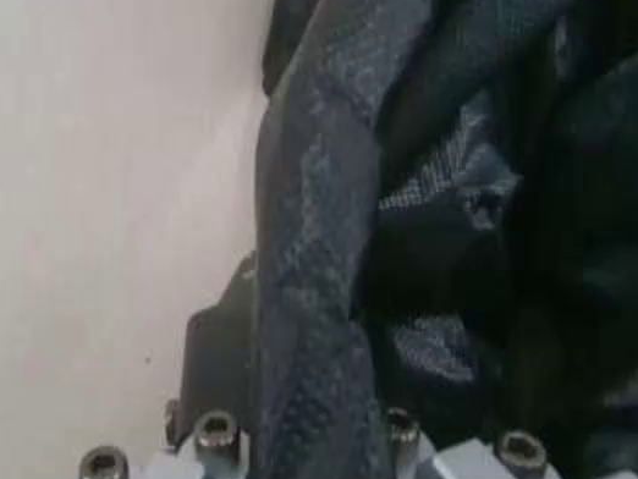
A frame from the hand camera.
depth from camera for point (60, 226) Roughly 38.4 cm.
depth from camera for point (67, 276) Roughly 39.9 cm.
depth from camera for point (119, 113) Roughly 36.8 cm.
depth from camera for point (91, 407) Roughly 44.4 cm.
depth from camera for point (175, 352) Roughly 44.6 cm.
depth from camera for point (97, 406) Roughly 44.6 cm.
